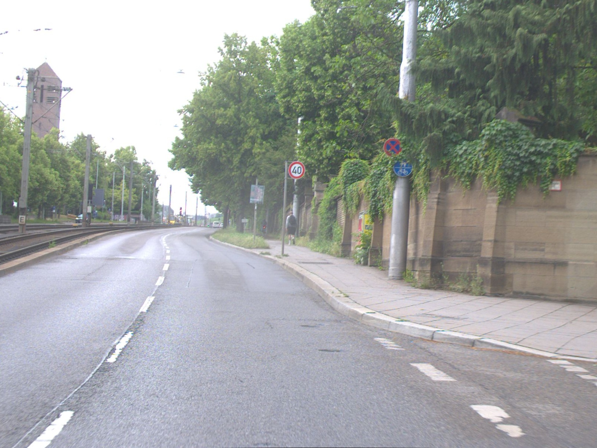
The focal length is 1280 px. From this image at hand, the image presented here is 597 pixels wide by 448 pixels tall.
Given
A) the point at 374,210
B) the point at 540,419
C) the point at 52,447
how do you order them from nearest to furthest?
the point at 52,447, the point at 540,419, the point at 374,210

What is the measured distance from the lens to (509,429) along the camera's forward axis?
914 centimetres

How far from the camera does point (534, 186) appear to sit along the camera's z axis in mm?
23482

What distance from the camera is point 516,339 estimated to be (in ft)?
51.4

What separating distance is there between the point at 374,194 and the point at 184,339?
81.8 ft

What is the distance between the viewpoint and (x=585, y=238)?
75.9 feet

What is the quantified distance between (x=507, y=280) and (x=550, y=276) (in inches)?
30.8

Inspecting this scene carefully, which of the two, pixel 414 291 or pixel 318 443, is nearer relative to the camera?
pixel 318 443

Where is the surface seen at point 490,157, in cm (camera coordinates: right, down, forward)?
(359, -123, 2384)

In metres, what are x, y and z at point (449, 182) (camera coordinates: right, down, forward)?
(2.99, -0.81, 25.30)

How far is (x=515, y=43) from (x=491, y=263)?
14.7 ft

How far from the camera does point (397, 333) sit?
55.0 feet

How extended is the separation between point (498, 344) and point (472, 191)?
10.0 m

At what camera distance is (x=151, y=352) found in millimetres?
13580

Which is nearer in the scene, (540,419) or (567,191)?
(540,419)

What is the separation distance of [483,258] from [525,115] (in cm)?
294

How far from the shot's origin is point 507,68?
24.2 meters

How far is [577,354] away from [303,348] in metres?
3.19

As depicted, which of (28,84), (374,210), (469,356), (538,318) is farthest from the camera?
(28,84)

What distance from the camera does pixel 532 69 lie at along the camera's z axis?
81.2 ft

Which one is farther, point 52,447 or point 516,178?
point 516,178

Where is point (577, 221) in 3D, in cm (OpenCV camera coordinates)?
(507, -5, 2322)

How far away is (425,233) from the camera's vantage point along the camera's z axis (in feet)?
93.0
